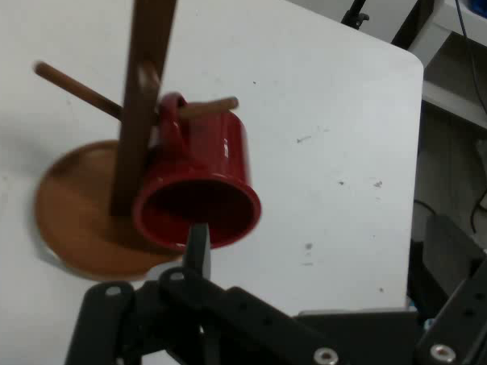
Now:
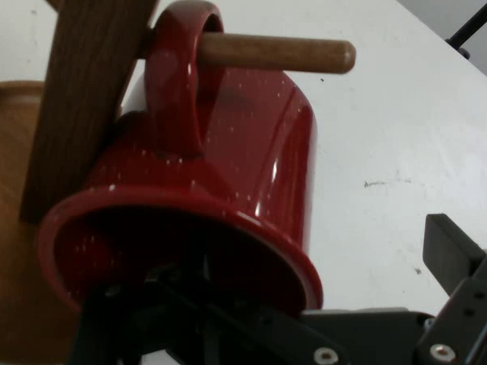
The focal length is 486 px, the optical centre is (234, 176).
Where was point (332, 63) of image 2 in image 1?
[226, 106]
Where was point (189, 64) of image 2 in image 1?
[174, 122]
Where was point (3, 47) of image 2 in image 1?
[61, 128]
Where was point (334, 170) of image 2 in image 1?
[274, 139]
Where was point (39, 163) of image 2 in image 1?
[116, 181]
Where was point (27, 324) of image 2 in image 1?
[131, 261]
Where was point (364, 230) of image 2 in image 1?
[302, 169]
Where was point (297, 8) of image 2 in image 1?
[223, 39]
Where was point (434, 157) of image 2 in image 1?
[340, 110]
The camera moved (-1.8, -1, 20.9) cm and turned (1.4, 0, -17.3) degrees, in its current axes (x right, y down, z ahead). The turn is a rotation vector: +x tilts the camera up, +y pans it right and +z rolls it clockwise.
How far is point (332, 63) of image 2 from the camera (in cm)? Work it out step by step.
In image 1: (226, 106)
Lens distortion: small
Without the rotation = (226, 106) rotated by (-1.4, 0, 17.3) degrees = (245, 119)
Shift in x = 245 - 332 = -87 px
Pixels from centre = 245 - 234 = 11 px
Depth = (focal length * move right - pixels from centre * move ahead) / shift = (486 * (-1.8) - 11 * 20.9) / (-87) = (-874.8 - 229.9) / (-87) = -1104.7 / (-87) = 12.7 cm
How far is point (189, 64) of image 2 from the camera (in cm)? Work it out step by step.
In image 1: (174, 122)
Lens distortion: small
Without the rotation = (174, 122) rotated by (-1.4, 0, 17.3) degrees = (191, 118)
Shift in y = 118 - 64 = 54 px
Pixels from centre = 118 - 176 = -58 px
Depth = (focal length * move down - pixels from centre * move ahead) / shift = (486 * (-1) - (-58) * 20.9) / 54 = (-486 - (-1212.2)) / 54 = 726.2 / 54 = 13.4 cm
